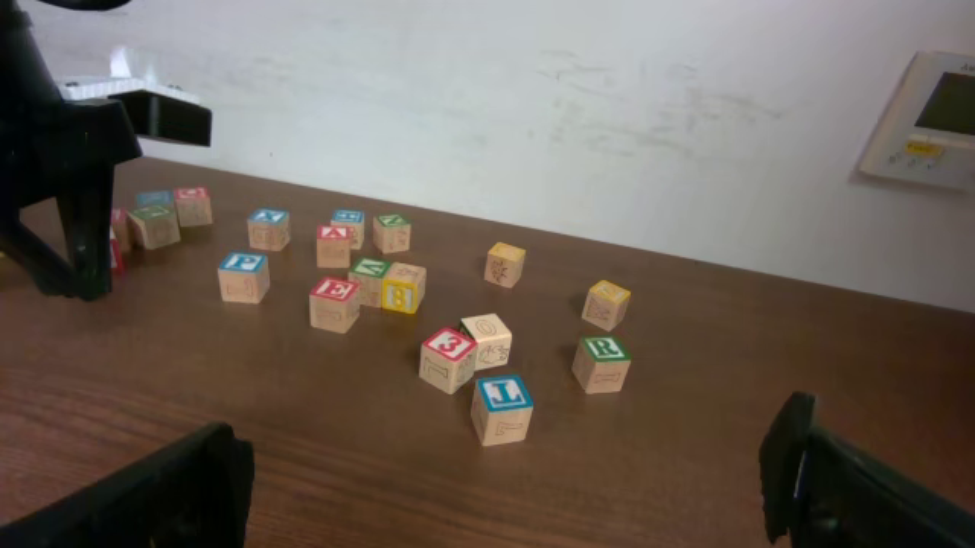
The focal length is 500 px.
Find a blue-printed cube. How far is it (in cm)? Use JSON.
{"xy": [241, 273], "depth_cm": 39.6}
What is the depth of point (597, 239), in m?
0.63
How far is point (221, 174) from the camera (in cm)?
64.6
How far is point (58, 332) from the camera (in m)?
0.35
